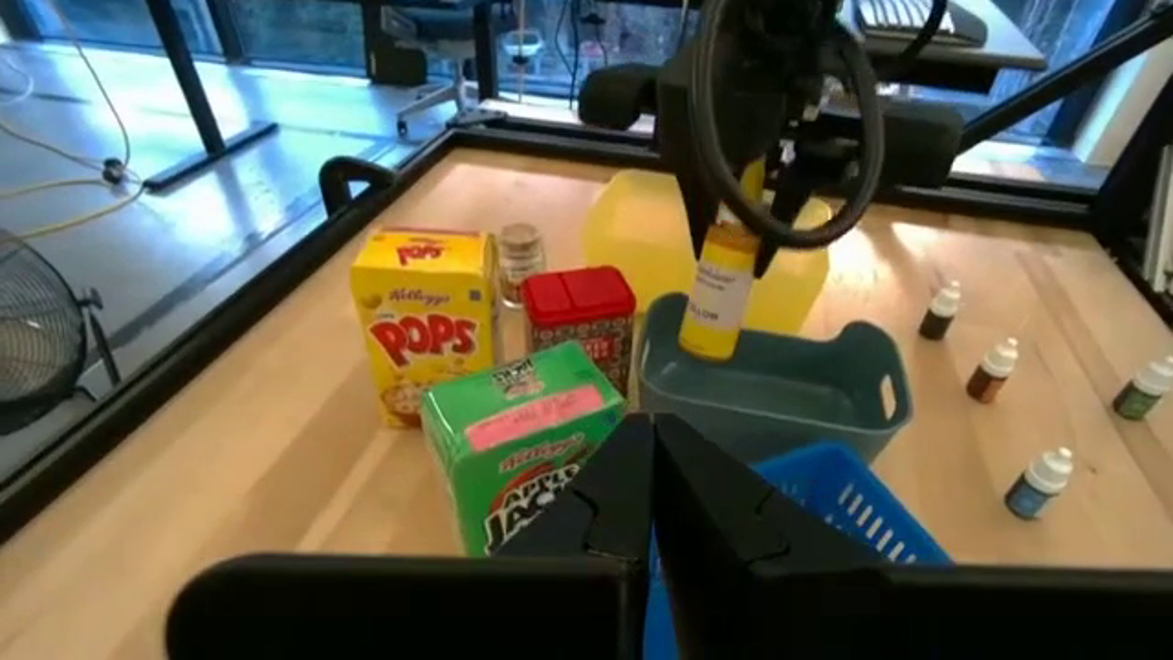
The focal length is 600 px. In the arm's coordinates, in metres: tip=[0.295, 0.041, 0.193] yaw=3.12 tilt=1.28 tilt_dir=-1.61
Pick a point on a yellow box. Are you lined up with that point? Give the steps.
Yellow box: pixel (422, 272)
Where the gripper would land if lowered straight down: below the image
Error right in the image ≈ -0.093 m
Error up in the image ≈ 0.187 m
Image right, in the arm's axes = (cos(yaw), sin(yaw)) = (cos(3.12), sin(3.12)) = (-1.000, 0.022)
Image up, in the arm's axes = (-sin(yaw), cos(yaw)) = (-0.022, -1.000)
Move = error right × image right + error up × image up = -0.093 × (-1.000, 0.022) + 0.187 × (-0.022, -1.000) = (0.089, -0.189) m
Target = tip + move = (0.295, 0.041) + (0.089, -0.189) = (0.384, -0.148) m
Distance to move = √(0.089² + (-0.189)²) = 0.209 m
Lined up (within 0.02 m)? 0.209 ≥ 0.02, so no
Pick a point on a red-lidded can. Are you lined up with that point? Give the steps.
Red-lidded can: pixel (580, 301)
Where the gripper would land if lowered straight down: below the image
Error right in the image ≈ -0.012 m
Error up in the image ≈ 0.220 m
Image right, in the arm's axes = (cos(yaw), sin(yaw)) = (cos(3.12), sin(3.12)) = (-1.000, 0.022)
Image up, in the arm's axes = (-sin(yaw), cos(yaw)) = (-0.022, -1.000)
Move = error right × image right + error up × image up = -0.012 × (-1.000, 0.022) + 0.220 × (-0.022, -1.000) = (0.007, -0.220) m
Target = tip + move = (0.295, 0.041) + (0.007, -0.220) = (0.302, -0.179) m
Distance to move = √(0.007² + (-0.220)²) = 0.220 m
Lined up (within 0.02 m)? 0.220 ≥ 0.02, so no
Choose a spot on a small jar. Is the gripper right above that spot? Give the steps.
Small jar: pixel (519, 239)
Where the gripper would land if lowered straight down: below the image
Error right in the image ≈ -0.059 m
Error up in the image ≈ 0.331 m
Image right, in the arm's axes = (cos(yaw), sin(yaw)) = (cos(3.12), sin(3.12)) = (-1.000, 0.022)
Image up, in the arm's axes = (-sin(yaw), cos(yaw)) = (-0.022, -1.000)
Move = error right × image right + error up × image up = -0.059 × (-1.000, 0.022) + 0.331 × (-0.022, -1.000) = (0.052, -0.332) m
Target = tip + move = (0.295, 0.041) + (0.052, -0.332) = (0.347, -0.291) m
Distance to move = √(0.052² + (-0.332)²) = 0.336 m
Lined up (within 0.02 m)? 0.336 ≥ 0.02, so no
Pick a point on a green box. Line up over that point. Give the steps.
Green box: pixel (519, 420)
Where the gripper would land if lowered straight down: below the image
Error right in the image ≈ -0.033 m
Error up in the image ≈ 0.083 m
Image right, in the arm's axes = (cos(yaw), sin(yaw)) = (cos(3.12), sin(3.12)) = (-1.000, 0.022)
Image up, in the arm's axes = (-sin(yaw), cos(yaw)) = (-0.022, -1.000)
Move = error right × image right + error up × image up = -0.033 × (-1.000, 0.022) + 0.083 × (-0.022, -1.000) = (0.031, -0.084) m
Target = tip + move = (0.295, 0.041) + (0.031, -0.084) = (0.326, -0.043) m
Distance to move = √(0.031² + (-0.084)²) = 0.090 m
Lined up already (within 0.02 m)? 0.090 ≥ 0.02, so no
